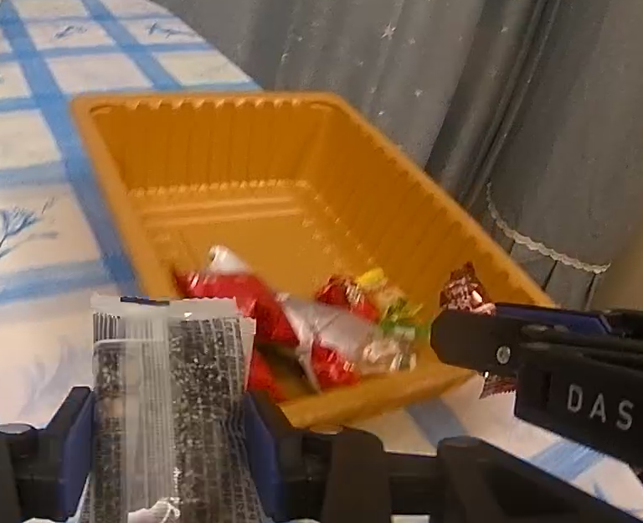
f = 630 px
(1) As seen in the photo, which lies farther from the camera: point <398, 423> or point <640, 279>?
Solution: Point <640, 279>.
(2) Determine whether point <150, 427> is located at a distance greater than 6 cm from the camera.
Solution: Yes.
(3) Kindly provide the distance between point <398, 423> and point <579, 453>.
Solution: Approximately 12.2 cm.
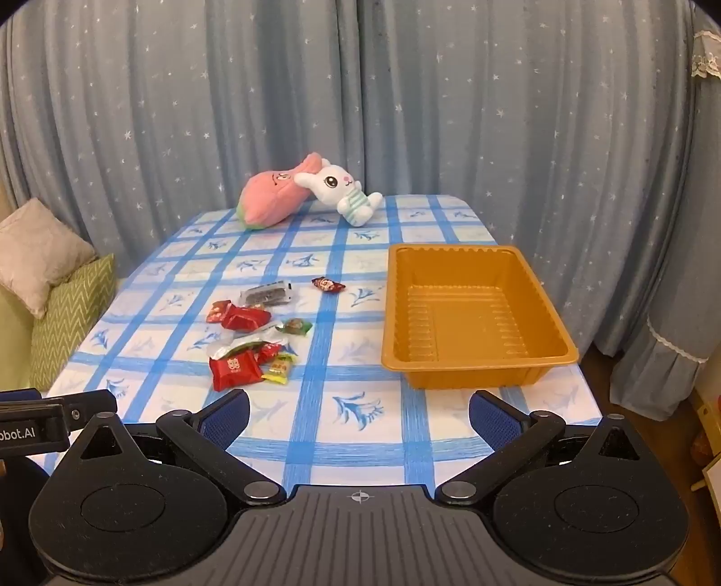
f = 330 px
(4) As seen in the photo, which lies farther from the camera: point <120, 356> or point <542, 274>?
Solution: Point <542, 274>.
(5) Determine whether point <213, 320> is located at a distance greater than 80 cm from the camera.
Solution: No.
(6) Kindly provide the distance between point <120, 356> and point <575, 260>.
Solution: Approximately 135.4 cm.
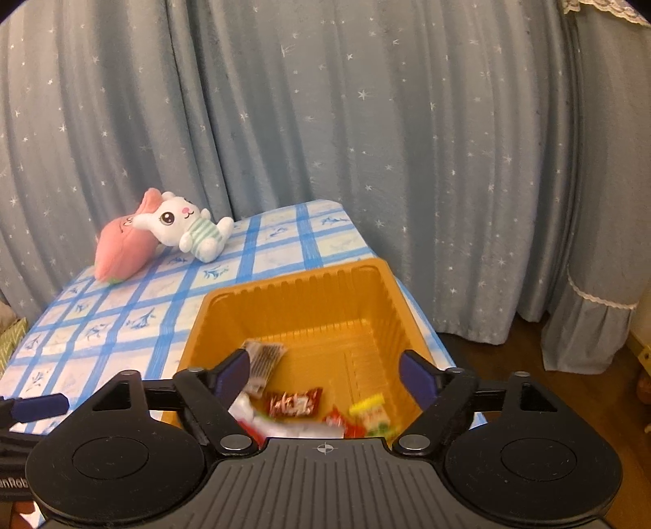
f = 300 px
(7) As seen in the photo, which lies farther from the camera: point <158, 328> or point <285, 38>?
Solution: Point <285, 38>.
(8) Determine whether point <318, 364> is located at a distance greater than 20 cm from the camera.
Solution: Yes.
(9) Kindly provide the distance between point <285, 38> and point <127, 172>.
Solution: Approximately 55.8 cm.
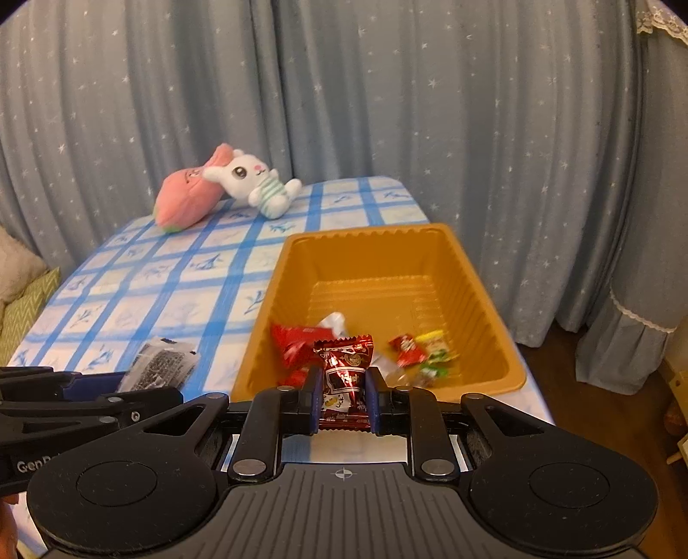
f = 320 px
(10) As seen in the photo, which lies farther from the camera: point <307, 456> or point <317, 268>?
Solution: Point <317, 268>.
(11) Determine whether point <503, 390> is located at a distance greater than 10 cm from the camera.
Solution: Yes.
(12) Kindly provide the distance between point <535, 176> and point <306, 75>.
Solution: Approximately 75.0 cm.
